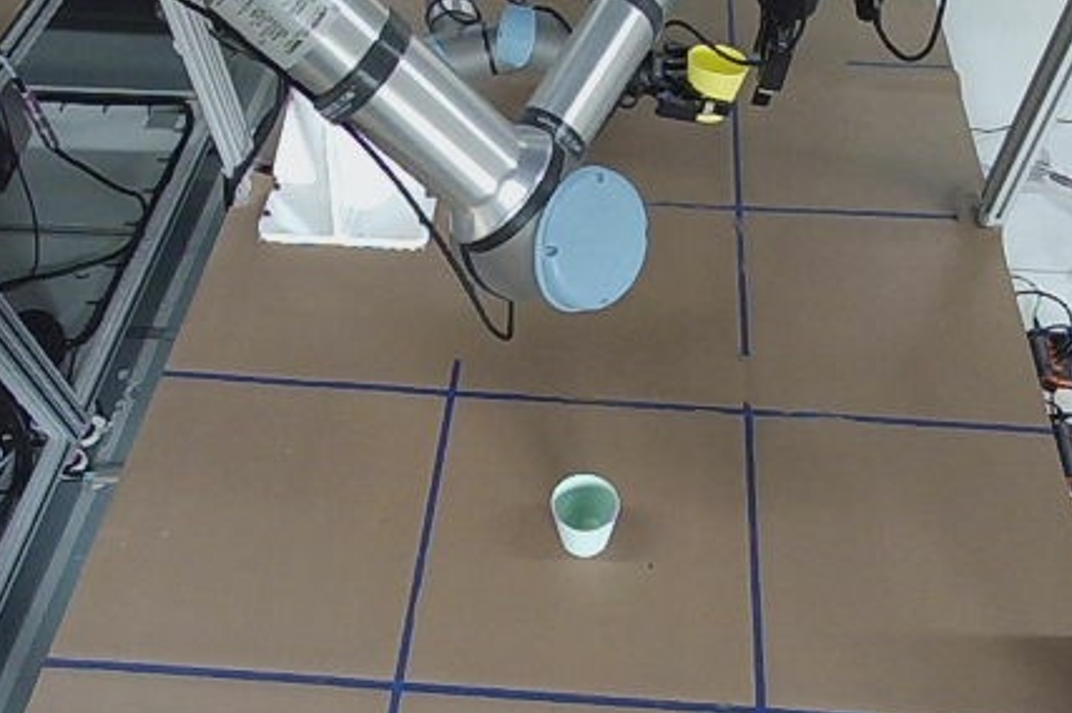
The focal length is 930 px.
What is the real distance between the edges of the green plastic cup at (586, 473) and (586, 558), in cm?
10.2
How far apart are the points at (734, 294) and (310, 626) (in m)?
0.742
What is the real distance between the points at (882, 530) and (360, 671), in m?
0.640
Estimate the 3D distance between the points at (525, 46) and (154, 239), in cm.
160.1
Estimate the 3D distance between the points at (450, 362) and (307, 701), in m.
0.490
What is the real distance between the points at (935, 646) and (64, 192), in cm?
251.0
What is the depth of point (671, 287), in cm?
136.6
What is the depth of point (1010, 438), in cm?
121.2
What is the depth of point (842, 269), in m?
1.392
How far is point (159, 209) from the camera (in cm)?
249.3
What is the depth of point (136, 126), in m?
2.724
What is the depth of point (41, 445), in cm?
205.7
